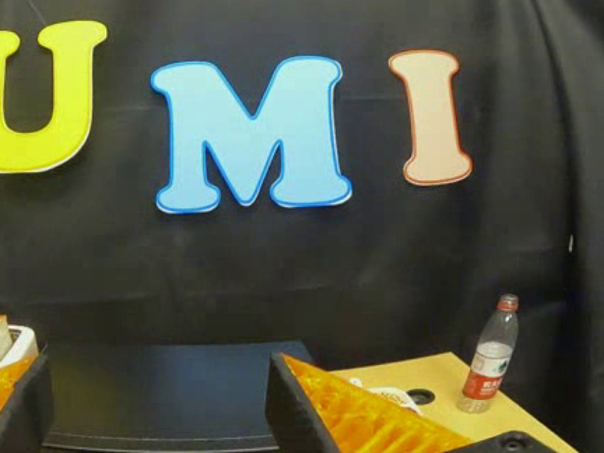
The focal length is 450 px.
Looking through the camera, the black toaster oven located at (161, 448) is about 309 millimetres away.
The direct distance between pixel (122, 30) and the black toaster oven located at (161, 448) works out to 712 millimetres.
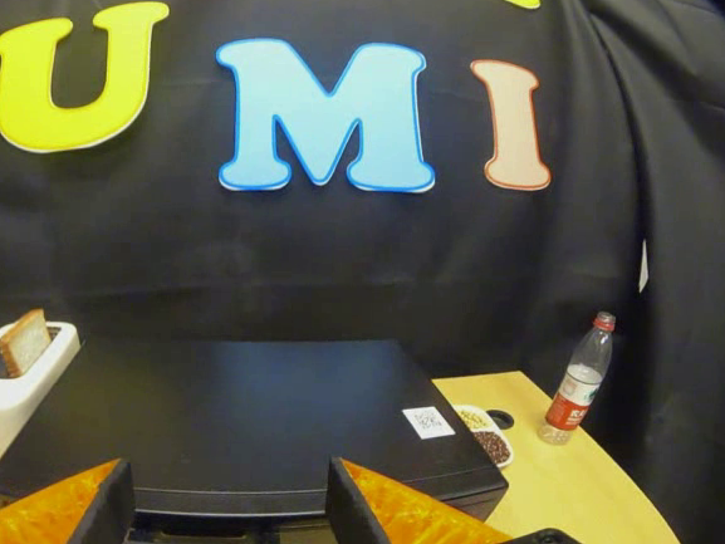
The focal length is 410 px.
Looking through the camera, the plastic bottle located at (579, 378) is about 492 millimetres away.
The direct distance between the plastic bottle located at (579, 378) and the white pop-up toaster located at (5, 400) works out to 667 millimetres.
